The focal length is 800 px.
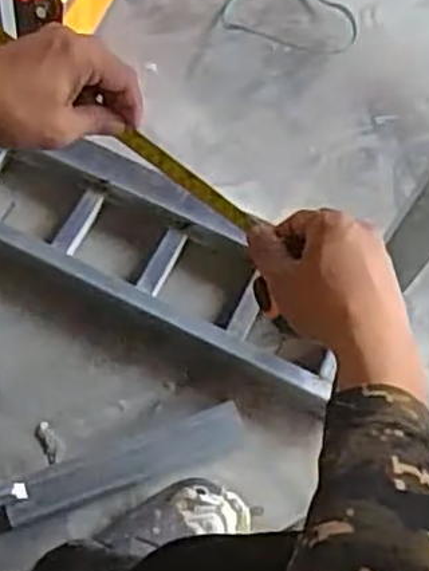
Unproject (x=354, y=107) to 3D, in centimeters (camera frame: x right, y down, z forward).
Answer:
(20.0, -25.7, 117.5)

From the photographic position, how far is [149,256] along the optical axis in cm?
102.9

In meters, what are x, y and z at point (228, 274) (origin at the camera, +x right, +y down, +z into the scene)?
(0.017, -0.016, 1.061)

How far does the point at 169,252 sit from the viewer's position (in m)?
1.014

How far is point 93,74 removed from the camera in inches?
21.27

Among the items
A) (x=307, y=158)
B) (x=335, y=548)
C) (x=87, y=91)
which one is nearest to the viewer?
(x=335, y=548)

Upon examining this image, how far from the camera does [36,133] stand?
531 mm

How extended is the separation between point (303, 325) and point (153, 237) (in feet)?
1.778

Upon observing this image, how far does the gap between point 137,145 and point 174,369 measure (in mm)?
435

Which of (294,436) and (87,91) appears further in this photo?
(294,436)

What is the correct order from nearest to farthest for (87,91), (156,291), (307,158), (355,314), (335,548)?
(335,548) → (355,314) → (87,91) → (156,291) → (307,158)

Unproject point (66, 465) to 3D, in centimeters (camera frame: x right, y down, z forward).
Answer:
(-16.9, 20.4, 90.5)

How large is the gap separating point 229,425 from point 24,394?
24.7 centimetres

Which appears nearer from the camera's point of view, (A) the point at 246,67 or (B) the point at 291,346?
(B) the point at 291,346

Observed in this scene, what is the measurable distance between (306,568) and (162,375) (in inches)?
23.12

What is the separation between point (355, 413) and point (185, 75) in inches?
32.57

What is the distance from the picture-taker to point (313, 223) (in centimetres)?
56.9

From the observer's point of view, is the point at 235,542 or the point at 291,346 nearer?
the point at 235,542

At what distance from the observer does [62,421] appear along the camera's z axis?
93.7cm

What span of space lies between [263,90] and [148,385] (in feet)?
1.574

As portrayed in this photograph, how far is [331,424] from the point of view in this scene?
468 mm

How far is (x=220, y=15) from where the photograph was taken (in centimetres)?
124.5

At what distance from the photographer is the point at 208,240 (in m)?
1.064
